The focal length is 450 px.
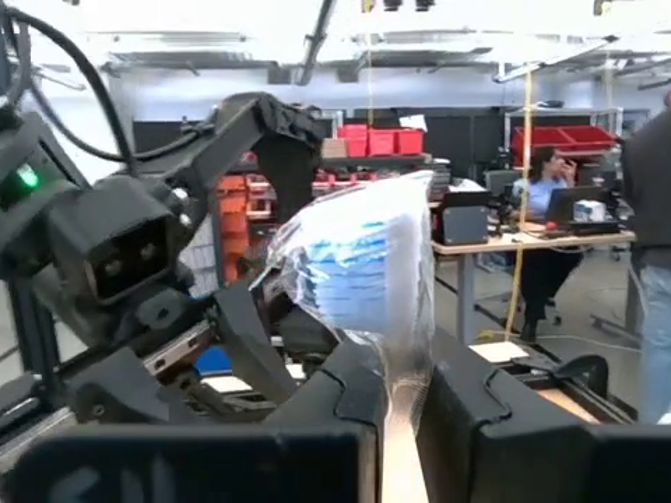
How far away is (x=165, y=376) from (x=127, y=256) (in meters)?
0.067

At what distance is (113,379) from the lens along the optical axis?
0.199 m

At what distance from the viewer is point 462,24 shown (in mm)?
4103

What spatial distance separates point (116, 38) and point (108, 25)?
0.140m

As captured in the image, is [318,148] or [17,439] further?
[318,148]

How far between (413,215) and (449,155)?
464.6cm

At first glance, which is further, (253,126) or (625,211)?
(625,211)

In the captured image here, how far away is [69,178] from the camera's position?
0.266 metres

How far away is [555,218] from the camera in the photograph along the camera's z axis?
2.594 metres

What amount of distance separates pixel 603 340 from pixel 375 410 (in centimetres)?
314.7

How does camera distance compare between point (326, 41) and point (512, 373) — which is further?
point (326, 41)

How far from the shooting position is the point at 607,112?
4497 mm

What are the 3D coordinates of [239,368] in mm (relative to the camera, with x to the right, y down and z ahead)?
(-50, 61, 237)

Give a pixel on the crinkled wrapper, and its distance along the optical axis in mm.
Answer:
(365, 273), 79 mm

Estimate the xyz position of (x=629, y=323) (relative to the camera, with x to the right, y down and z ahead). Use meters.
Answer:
(1.839, 0.450, 2.751)

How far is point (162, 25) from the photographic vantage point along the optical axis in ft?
13.070

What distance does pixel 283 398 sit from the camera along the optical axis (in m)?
0.214

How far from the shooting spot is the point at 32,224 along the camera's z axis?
0.232 m
